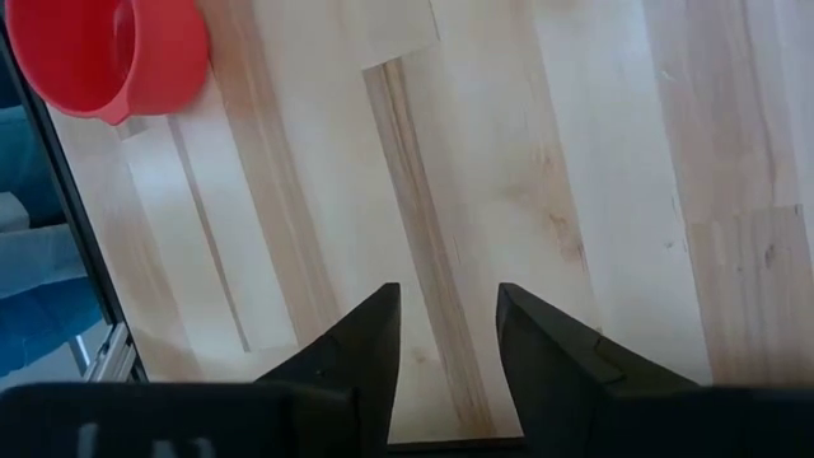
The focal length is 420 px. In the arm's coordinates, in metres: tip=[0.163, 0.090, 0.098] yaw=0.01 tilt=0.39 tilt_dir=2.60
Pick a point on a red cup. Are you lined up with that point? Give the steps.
Red cup: pixel (111, 55)
Where the gripper would land: (505, 238)
Error right in the picture ≈ -0.221 m
Error up in the picture ≈ 0.097 m
Picture right, in the arm's axes = (cos(yaw), sin(yaw)) = (cos(0.01), sin(0.01)) = (1.000, 0.010)
Picture up, in the arm's axes = (-sin(yaw), cos(yaw)) = (-0.010, 1.000)
Move = error right * picture right + error up * picture up = -0.221 * (1.000, 0.010) + 0.097 * (-0.010, 1.000) = (-0.222, 0.095) m
Target = tip + move = (0.163, 0.090) + (-0.222, 0.095) = (-0.059, 0.185) m
Distance to move = sqrt((-0.222)^2 + 0.095^2) = 0.241 m
Lined up (within 0.02 m)? 0.241 >= 0.02, so no
